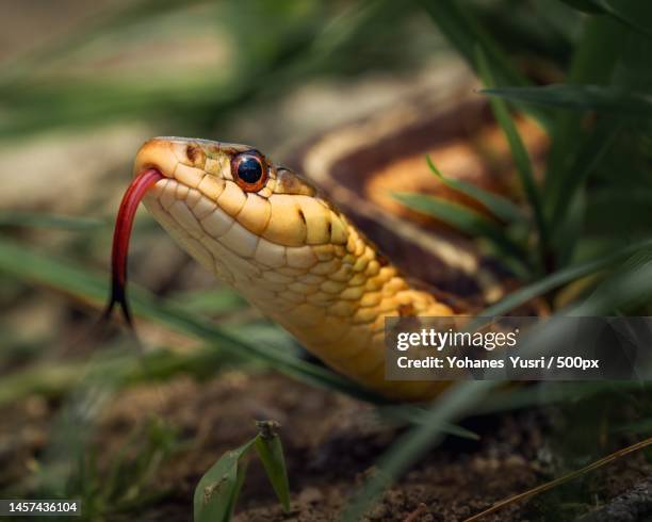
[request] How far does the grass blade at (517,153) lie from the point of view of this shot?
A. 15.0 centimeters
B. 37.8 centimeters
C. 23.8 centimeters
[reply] A
